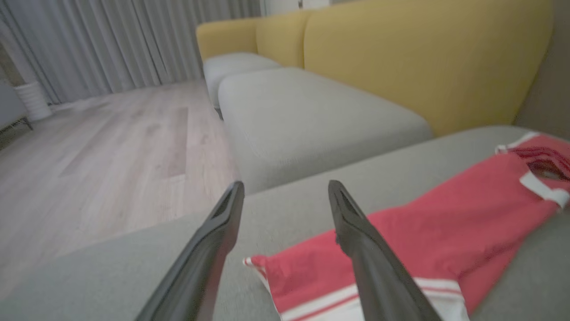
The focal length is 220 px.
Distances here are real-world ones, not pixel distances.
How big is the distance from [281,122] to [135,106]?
227.1 centimetres

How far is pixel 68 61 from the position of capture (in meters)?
2.52

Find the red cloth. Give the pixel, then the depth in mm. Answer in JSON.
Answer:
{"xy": [427, 231], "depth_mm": 232}

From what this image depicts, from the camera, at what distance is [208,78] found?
1648 mm

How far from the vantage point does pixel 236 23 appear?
2286mm

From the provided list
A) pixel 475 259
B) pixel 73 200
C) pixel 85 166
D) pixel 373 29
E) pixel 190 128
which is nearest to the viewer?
pixel 475 259

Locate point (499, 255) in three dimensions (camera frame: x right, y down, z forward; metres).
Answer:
(0.220, 0.088, 0.213)

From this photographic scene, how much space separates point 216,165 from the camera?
1152mm

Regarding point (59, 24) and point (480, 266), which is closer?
point (480, 266)

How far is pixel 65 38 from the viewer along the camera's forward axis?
2.41 metres

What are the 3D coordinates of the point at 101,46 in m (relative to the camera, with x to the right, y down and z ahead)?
(-2.280, -1.535, 2.579)

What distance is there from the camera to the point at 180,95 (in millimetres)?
2410

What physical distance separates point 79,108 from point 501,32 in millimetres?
3478

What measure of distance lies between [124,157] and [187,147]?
0.38m

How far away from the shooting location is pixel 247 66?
1.58 m

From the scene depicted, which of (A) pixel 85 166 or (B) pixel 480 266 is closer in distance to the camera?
(B) pixel 480 266

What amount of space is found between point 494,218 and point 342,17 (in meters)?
1.11

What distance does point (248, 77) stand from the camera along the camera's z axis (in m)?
1.18
